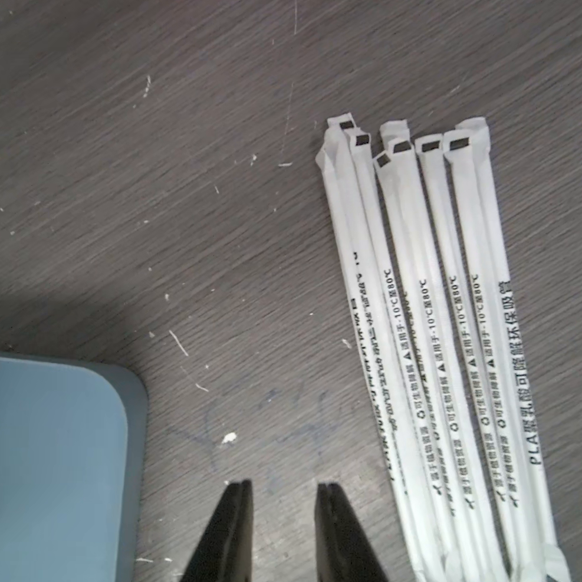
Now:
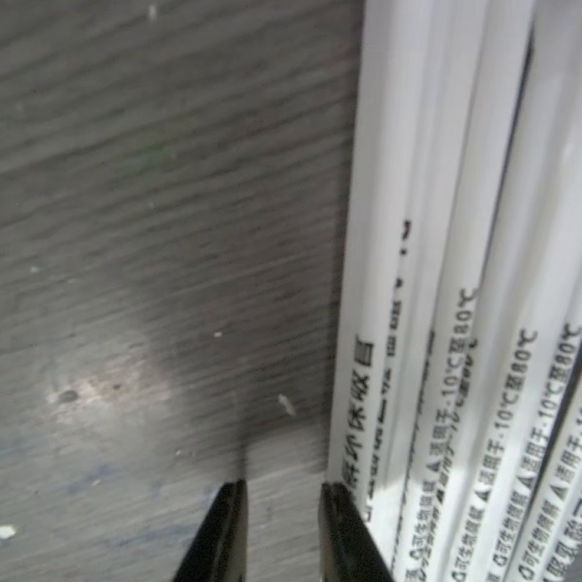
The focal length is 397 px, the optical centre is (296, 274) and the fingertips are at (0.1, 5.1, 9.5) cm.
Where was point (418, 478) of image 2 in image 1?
[402, 364]
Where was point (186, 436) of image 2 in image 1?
[306, 368]
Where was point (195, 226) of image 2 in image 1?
[296, 271]
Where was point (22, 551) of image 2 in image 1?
[238, 449]
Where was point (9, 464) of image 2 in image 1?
[234, 394]
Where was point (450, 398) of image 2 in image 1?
[400, 318]
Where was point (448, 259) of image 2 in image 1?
[376, 261]
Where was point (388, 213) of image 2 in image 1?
[346, 251]
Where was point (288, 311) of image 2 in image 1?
[336, 298]
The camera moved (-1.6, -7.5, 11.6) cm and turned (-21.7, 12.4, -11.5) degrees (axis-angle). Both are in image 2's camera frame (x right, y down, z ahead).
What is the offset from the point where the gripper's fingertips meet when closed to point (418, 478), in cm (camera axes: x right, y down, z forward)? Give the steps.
Match in image 1: (402, 364)
Lens distortion: small
Without the rotation = (402, 364) rotated by (21.7, -12.4, 11.5) degrees = (308, 222)
Shift in y = 222 - 478 = -256 px
Pixels from centre = 222 - 274 = -52 px
Depth = (focal length * move down - pixels from centre * move ahead) / shift = (397 * (-7.5) - (-52) * 11.6) / (-256) = (-2977.5 - (-603.2)) / (-256) = -2374.3 / (-256) = 9.3 cm
Right of the camera: about 2.9 cm
Down from the camera: about 4.5 cm
Offset = (right, down, depth) - fingertips = (2.9, 4.5, 9.3) - (0.1, 5.1, 9.5) = (2.8, -0.6, -0.2) cm
Between the fingers? maybe
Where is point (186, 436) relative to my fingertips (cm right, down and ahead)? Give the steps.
Match in image 1: (306, 368)
Lens distortion: small
Without the rotation = (306, 368) rotated by (21.7, -12.4, 11.5) degrees = (215, 208)
Shift in y = 208 - 436 = -228 px
Pixels from centre = 208 - 274 = -66 px
Depth = (focal length * move down - pixels from centre * move ahead) / shift = (397 * (-7.5) - (-66) * 11.6) / (-228) = (-2977.5 - (-765.6)) / (-228) = -2211.9 / (-228) = 9.7 cm
Right of the camera: about -2.7 cm
Down from the camera: about 3.7 cm
Offset = (right, down, depth) - fingertips = (-2.7, 3.7, 9.7) - (0.1, 5.1, 9.5) = (-2.8, -1.4, 0.2) cm
Between the fingers? maybe
